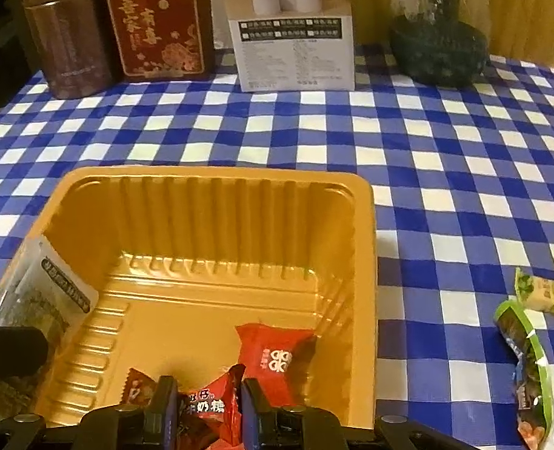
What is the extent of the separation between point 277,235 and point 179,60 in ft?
1.07

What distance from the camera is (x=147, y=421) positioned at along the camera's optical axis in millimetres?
93

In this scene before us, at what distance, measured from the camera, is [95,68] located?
52.4 cm

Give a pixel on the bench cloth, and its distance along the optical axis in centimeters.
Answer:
(451, 176), 39.4 centimeters

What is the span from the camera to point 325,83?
1.658 ft

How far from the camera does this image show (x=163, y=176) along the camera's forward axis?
0.985 feet

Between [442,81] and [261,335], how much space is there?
409mm

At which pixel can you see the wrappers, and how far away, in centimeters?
(530, 370), 22.6 centimeters

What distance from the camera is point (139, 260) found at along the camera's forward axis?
1.084 ft

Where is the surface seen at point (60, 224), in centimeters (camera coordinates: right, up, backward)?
(-14.5, 0.3, -28.2)

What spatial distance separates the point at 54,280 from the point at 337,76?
1.343 ft

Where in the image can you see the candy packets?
(272, 351)

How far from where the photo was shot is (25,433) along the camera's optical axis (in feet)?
0.23

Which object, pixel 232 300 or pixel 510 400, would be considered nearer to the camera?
pixel 510 400

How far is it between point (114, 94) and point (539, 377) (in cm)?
53.8

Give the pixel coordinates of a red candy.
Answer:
(206, 403)

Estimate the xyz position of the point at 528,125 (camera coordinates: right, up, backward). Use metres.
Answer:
(0.295, 0.122, -0.463)

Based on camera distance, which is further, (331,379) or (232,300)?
(232,300)

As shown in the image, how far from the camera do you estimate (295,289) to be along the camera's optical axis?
12.14 inches

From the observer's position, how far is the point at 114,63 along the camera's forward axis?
544 mm

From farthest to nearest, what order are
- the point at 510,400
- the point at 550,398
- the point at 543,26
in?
the point at 543,26 → the point at 510,400 → the point at 550,398

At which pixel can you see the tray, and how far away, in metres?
(360,249), 0.247 metres
